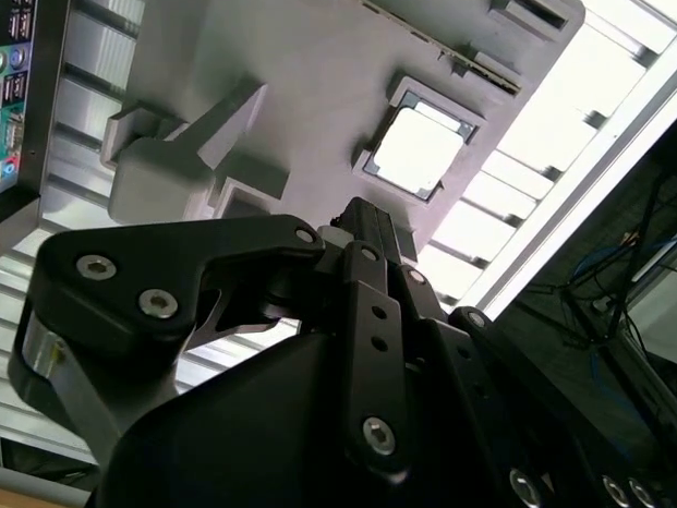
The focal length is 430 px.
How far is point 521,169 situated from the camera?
28.3 cm

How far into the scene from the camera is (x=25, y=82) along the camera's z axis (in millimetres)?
242

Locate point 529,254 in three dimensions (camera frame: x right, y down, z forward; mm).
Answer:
(140, 0, 317)

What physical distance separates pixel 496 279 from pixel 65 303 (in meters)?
0.308

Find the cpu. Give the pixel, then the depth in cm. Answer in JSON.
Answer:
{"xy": [420, 150], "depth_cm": 25.6}

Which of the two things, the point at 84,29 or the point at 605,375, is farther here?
the point at 605,375

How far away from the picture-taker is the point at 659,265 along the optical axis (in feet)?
3.674

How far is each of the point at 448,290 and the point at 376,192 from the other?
0.104m

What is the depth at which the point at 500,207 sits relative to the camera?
299 mm

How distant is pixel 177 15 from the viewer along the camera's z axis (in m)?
0.236

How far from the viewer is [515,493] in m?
0.064

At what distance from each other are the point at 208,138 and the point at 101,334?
11.1 centimetres

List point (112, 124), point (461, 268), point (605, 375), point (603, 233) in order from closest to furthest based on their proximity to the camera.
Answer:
point (112, 124) → point (461, 268) → point (603, 233) → point (605, 375)

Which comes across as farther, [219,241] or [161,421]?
[219,241]

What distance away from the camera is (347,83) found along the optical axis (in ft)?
0.825

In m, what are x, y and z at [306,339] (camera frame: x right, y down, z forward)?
(-0.006, 0.018, 0.089)

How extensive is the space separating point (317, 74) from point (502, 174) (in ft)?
0.445

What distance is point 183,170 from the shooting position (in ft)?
0.457
